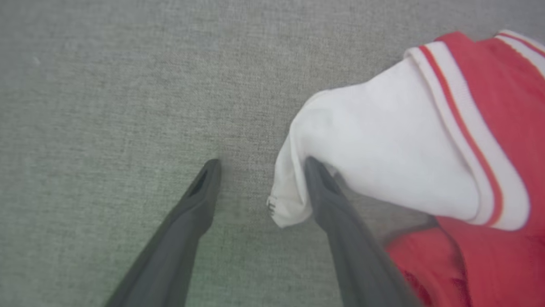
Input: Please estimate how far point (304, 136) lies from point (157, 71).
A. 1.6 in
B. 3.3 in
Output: B
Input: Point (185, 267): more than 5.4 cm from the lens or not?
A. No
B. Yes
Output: B
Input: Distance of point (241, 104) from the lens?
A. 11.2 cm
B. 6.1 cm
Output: A
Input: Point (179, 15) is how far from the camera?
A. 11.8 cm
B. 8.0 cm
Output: A
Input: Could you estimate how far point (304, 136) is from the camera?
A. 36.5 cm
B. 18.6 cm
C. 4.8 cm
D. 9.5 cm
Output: D
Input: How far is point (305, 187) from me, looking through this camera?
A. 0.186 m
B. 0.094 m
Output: B
